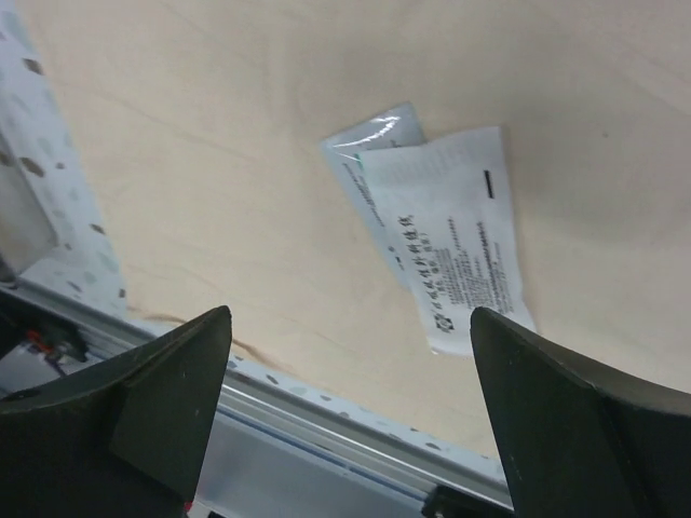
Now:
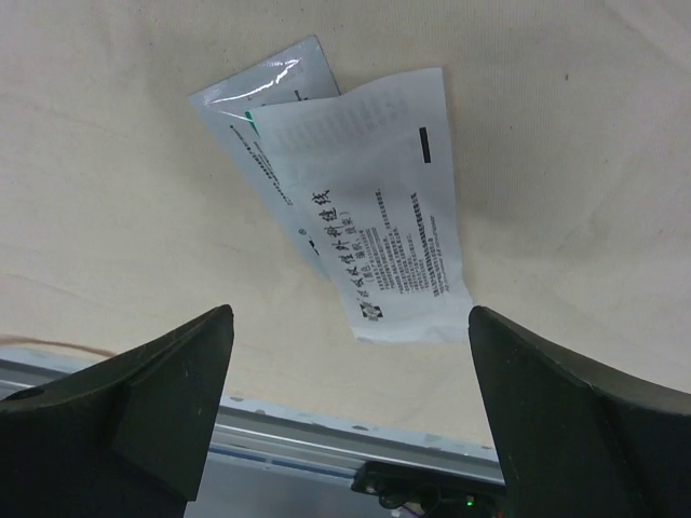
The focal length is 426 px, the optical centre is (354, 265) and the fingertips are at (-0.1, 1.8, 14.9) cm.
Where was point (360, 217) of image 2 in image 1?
[436, 239]
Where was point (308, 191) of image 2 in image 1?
[396, 215]
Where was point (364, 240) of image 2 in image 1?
[439, 258]
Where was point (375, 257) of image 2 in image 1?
[447, 273]
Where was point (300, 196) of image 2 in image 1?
[390, 220]
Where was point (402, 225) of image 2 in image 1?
[470, 248]
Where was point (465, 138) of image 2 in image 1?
[522, 180]
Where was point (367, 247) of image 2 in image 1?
[441, 264]
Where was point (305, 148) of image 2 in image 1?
[396, 182]
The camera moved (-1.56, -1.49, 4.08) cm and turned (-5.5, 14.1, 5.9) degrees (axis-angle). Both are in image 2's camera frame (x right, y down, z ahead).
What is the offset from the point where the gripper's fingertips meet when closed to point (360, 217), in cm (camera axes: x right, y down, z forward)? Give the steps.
In image 1: (436, 239)
Lens distortion: small
Without the rotation = (436, 239) rotated by (5.5, -14.1, -5.9) degrees = (325, 195)
Disparity in x = 325 - 360 = -35 px
Pixels from centre = 325 - 354 = -29 px
Depth = (focal length · move right - pixels from centre · move ahead) / disparity = (426 · (-1.56) - (-29) · 4.08) / (-35) = (-664.56 - (-118.32)) / (-35) = -546.24 / (-35) = 15.6 cm
Right of the camera = (x - centre x) · depth / focal length = (360 - 354) · 15.6 / 426 = 0.2 cm
Down from the camera = (y - centre y) · depth / focal length = (217 - 265) · 15.6 / 426 = -1.8 cm
From the fingertips = (right, down, depth) - fingertips = (0.2, -1.8, 15.6) - (-0.1, 1.8, 14.9) = (0.3, -3.6, 0.7) cm
Between the fingers? no
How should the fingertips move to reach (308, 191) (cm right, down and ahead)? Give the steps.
In image 1: (396, 215)
Lens distortion: small
Without the rotation = (396, 215) rotated by (5.5, -14.1, -5.9) degrees = (283, 174)
Disparity in x = 283 - 308 = -25 px
Pixels from centre = 283 - 354 = -71 px
Depth = (focal length · move right - pixels from centre · move ahead) / disparity = (426 · (-1.56) - (-71) · 4.08) / (-25) = (-664.56 - (-289.68)) / (-25) = -374.88 / (-25) = 15.0 cm
Right of the camera = (x - centre x) · depth / focal length = (308 - 354) · 15.0 / 426 = -1.6 cm
Down from the camera = (y - centre y) · depth / focal length = (191 - 265) · 15.0 / 426 = -2.6 cm
From the fingertips = (right, down, depth) - fingertips = (-1.6, -2.6, 15.0) - (-0.1, 1.8, 14.9) = (-1.5, -4.4, 0.1) cm
Between the fingers? no
